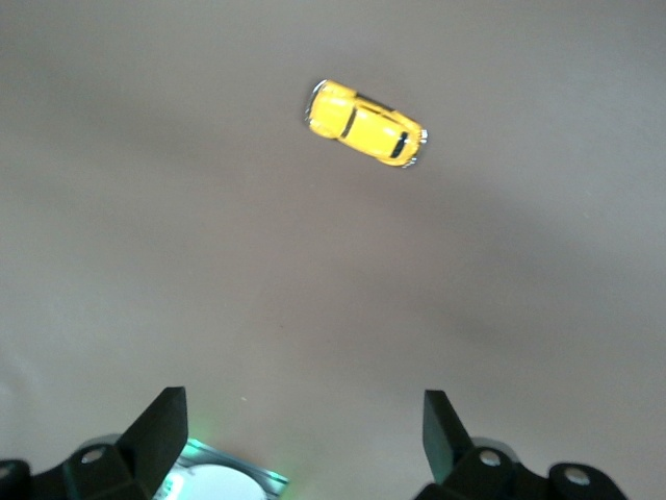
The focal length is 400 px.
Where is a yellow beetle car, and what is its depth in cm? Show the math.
Location: (340, 114)
Opposite edges: (309, 100), (420, 149)
Size in pixels = sqrt((420 - 309)^2 + (149 - 100)^2) = 121 px
Actual size ≈ 11.4 cm
Depth = focal length * actual size / size in pixels = 400 * 11.4 / 121 = 37.7 cm
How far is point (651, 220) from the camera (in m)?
0.399
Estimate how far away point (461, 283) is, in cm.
44.9
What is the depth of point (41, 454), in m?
0.656
